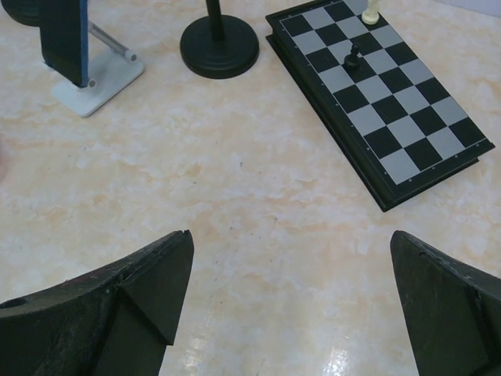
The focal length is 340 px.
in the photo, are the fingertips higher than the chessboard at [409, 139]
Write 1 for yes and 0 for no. 0.
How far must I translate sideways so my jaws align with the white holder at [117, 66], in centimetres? Close to 24.3 cm to the left.
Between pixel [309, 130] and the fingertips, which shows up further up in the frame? Pixel [309, 130] is further up in the frame.
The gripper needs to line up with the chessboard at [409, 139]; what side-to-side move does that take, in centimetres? Just about 14.0 cm to the right.
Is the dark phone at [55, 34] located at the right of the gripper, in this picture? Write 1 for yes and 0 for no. 0
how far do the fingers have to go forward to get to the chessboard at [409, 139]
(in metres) Estimated 0.231 m.
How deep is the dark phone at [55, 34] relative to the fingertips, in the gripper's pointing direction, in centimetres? The dark phone at [55, 34] is 29.5 cm ahead.
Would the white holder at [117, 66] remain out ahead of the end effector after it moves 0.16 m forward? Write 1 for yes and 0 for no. 1
